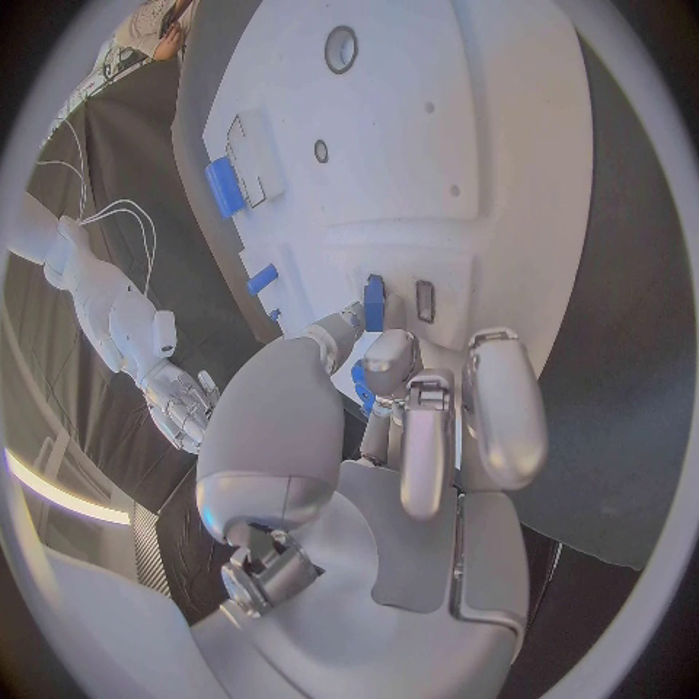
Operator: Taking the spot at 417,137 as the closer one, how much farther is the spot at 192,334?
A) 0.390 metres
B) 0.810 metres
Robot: B) 0.810 metres
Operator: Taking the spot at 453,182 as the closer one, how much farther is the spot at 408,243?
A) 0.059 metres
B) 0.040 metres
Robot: B) 0.040 metres
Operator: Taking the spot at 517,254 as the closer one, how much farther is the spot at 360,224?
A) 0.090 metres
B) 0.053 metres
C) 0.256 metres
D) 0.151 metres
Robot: B) 0.053 metres
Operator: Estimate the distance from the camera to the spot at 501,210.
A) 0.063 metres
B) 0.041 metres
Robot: A) 0.063 metres
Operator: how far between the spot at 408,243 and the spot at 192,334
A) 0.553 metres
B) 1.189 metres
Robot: B) 1.189 metres
